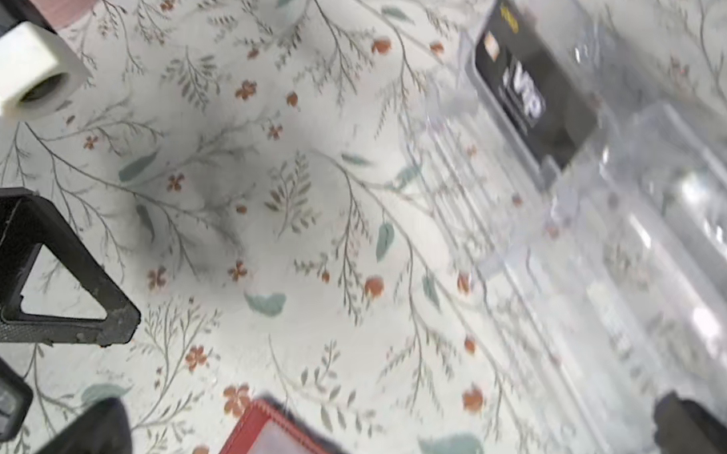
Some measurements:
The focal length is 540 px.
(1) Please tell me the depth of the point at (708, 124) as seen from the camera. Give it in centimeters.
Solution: 30.5 cm
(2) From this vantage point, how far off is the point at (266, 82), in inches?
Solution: 15.7 in
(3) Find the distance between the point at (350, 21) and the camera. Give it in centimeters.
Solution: 40.0 cm
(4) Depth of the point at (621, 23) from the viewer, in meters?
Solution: 0.341 m
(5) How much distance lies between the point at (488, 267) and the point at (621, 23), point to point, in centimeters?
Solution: 18.5 cm
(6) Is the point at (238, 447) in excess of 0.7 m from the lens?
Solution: no
